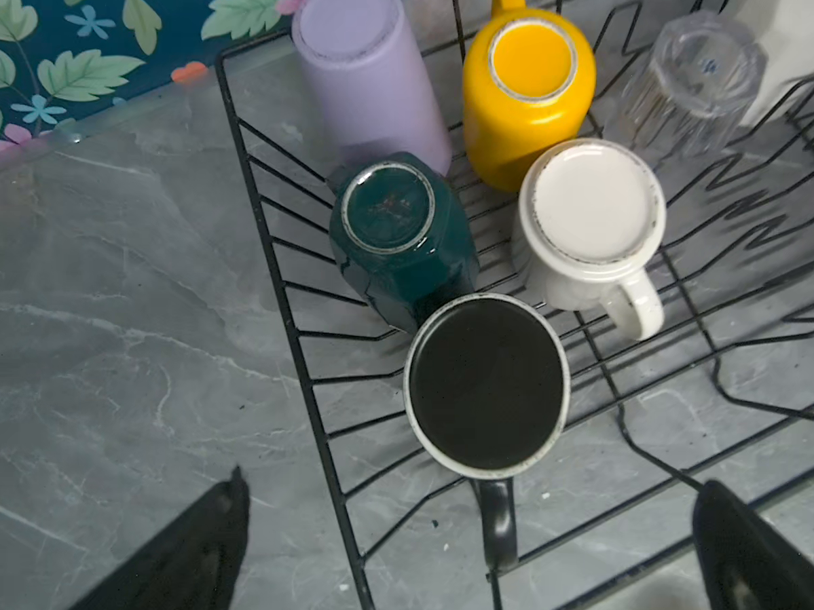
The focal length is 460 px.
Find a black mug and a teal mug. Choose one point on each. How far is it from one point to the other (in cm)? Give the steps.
Black mug: at (488, 387), depth ≈ 21.5 cm
Teal mug: at (400, 231), depth ≈ 21.9 cm
Difference across the image ≈ 8.1 cm
Depth difference = 21.9 − 21.5 = 0.4 cm
Straight-line distance = √(difference across the image² + depth difference²) = √(8.1² + 0.4²) = 8.1 cm
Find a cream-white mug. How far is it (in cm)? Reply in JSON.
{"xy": [593, 217], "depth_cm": 25.1}
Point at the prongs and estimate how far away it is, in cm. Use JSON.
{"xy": [772, 226], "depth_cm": 35.4}
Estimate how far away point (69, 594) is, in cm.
30.0
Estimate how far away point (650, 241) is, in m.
0.248
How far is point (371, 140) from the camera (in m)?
0.266
